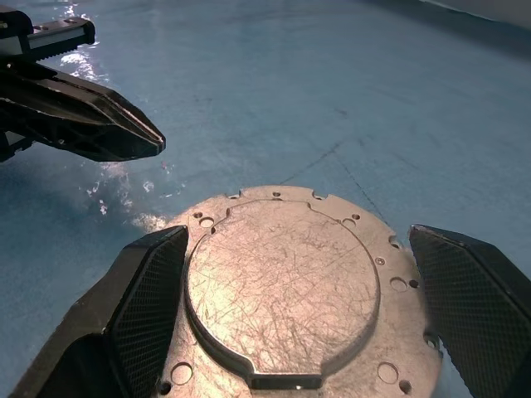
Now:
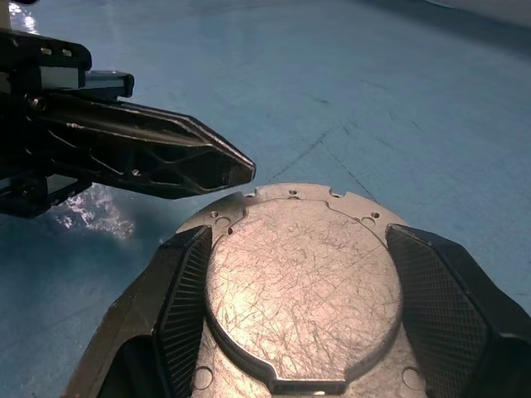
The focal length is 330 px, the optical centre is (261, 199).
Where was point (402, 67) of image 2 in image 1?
[430, 82]
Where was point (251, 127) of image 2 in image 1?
[267, 133]
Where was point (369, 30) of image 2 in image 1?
[401, 43]
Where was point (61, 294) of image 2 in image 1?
[70, 274]
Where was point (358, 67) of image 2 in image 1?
[383, 80]
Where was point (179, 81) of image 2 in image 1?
[205, 86]
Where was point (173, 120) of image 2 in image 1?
moved
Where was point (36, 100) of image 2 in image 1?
moved
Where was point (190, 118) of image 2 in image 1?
moved
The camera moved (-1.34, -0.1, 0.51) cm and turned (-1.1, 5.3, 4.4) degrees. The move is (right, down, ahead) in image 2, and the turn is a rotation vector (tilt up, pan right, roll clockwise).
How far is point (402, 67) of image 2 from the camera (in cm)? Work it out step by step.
In image 1: (430, 82)
Lens distortion: small
Without the rotation = (430, 82) rotated by (1.1, -5.3, -4.4) degrees = (385, 69)
Parallax in x = 385 - 402 = -17 px
Pixels from centre = 385 - 261 = 124 px
Depth = (focal length × move right - pixels from centre × move ahead) / parallax = (330 × (-1.34) - 124 × 0.51) / (-17) = (-442.2 - 63.24) / (-17) = -505.44 / (-17) = 29.7 cm
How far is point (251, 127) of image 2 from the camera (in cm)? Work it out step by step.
In image 1: (267, 133)
Lens distortion: small
Without the rotation = (267, 133) rotated by (1.1, -5.3, -4.4) degrees = (231, 127)
Parallax in x = 231 - 251 = -20 px
Pixels from centre = 231 - 261 = -30 px
Depth = (focal length × move right - pixels from centre × move ahead) / parallax = (330 × (-1.34) - (-30) × 0.51) / (-20) = (-442.2 - (-15.3)) / (-20) = -426.9 / (-20) = 21.3 cm
